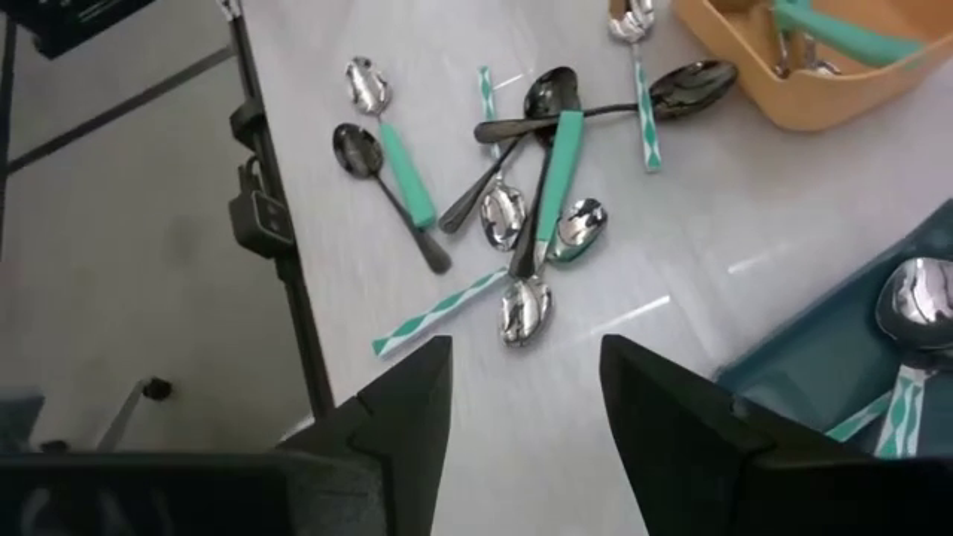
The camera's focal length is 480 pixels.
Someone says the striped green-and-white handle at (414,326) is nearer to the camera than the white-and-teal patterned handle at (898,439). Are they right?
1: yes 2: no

2: no

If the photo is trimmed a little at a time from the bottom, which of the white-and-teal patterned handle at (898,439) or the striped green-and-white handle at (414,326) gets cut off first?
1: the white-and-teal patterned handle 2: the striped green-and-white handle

1: the white-and-teal patterned handle

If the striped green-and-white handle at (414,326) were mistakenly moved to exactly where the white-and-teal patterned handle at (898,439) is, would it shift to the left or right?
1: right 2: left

1: right

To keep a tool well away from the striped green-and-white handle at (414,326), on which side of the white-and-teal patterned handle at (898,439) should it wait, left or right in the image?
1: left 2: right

2: right

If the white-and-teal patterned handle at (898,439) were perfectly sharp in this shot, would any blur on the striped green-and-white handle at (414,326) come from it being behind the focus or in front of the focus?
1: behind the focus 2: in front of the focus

1: behind the focus

